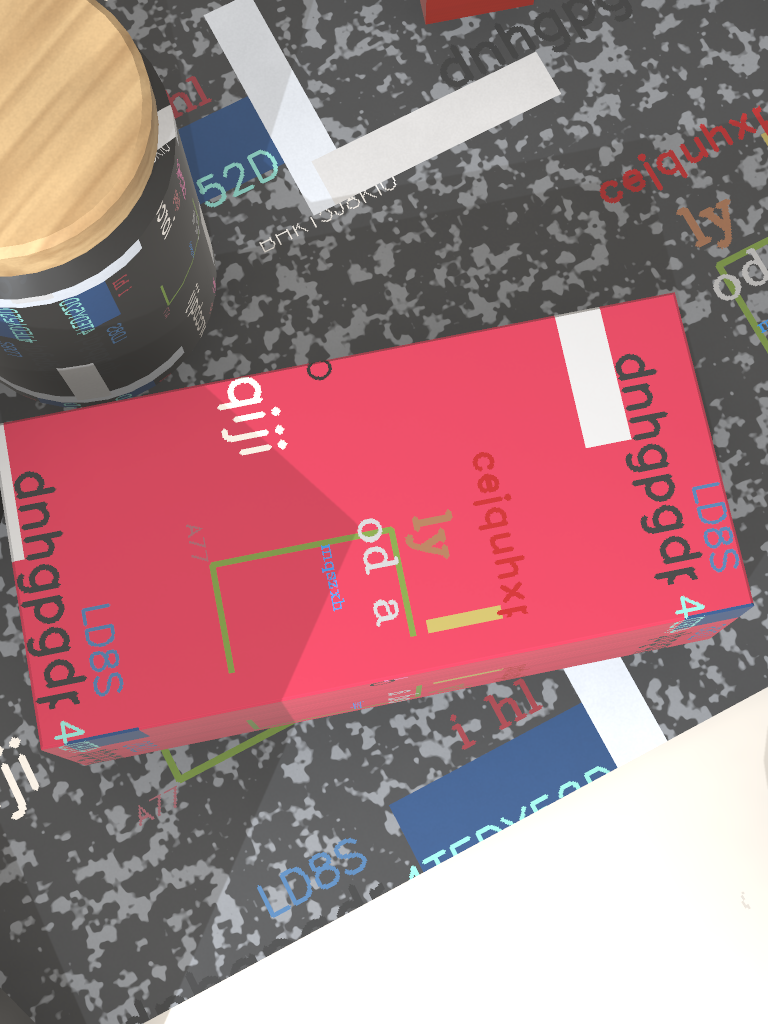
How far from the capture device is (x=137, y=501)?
42.0 centimetres

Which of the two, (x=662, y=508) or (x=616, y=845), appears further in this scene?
(x=616, y=845)

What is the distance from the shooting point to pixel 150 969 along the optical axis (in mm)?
454

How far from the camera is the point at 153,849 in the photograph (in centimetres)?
46.1

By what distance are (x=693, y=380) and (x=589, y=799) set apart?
4.93 inches

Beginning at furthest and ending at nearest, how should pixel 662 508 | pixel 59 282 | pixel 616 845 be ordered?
pixel 616 845
pixel 662 508
pixel 59 282

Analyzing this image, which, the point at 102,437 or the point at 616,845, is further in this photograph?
the point at 616,845

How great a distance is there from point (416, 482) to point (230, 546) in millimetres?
50

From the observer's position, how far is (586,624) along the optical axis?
0.412m

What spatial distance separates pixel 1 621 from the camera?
476 millimetres

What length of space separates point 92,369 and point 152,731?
10.3 cm

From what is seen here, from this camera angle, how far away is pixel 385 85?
51.1 cm

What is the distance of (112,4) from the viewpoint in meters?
0.518

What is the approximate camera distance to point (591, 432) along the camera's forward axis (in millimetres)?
423

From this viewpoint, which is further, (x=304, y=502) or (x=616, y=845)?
(x=616, y=845)

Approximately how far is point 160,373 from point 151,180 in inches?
3.69

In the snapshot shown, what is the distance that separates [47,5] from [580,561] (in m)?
0.188

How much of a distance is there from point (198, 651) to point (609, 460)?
11.6cm

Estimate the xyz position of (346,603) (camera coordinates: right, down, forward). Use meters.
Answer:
(-0.009, 0.023, 0.413)

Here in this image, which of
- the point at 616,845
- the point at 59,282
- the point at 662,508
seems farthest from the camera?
the point at 616,845

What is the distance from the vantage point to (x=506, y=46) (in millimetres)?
514

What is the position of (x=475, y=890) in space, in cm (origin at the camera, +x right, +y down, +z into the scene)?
(2.6, 10.7, 46.1)

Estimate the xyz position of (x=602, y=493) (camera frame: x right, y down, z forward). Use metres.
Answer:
(0.056, -0.005, 0.419)
